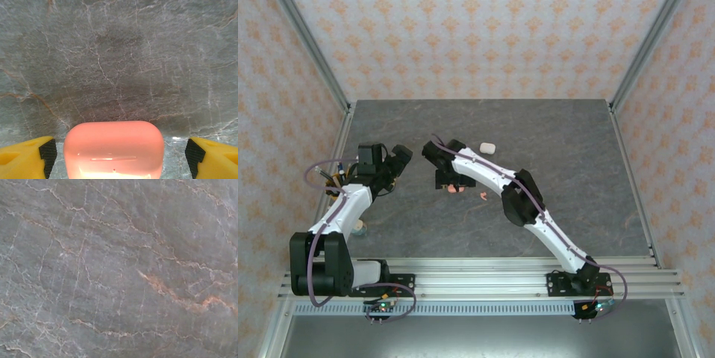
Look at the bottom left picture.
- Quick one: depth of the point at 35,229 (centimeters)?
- The camera is 20.5cm from the point at 35,229.
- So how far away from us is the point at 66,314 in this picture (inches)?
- Maybe 8.7in.
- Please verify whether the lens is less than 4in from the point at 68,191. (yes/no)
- No
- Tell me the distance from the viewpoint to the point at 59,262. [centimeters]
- 21.7cm.
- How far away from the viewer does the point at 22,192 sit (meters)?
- The point at 22,192 sits about 0.199m away.
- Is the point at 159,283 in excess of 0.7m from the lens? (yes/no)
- No
